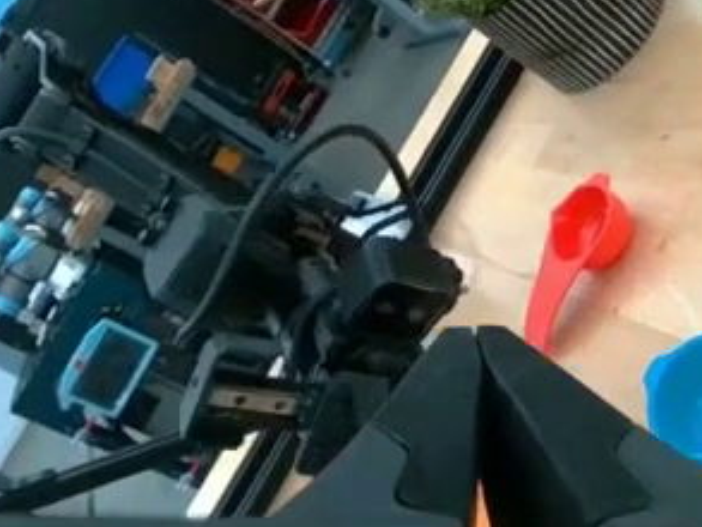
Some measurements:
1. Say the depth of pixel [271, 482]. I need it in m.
It's 0.778 m away.
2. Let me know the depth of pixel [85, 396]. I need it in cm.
It's roughly 266.7 cm from the lens.
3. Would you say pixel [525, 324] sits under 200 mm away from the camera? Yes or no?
No.
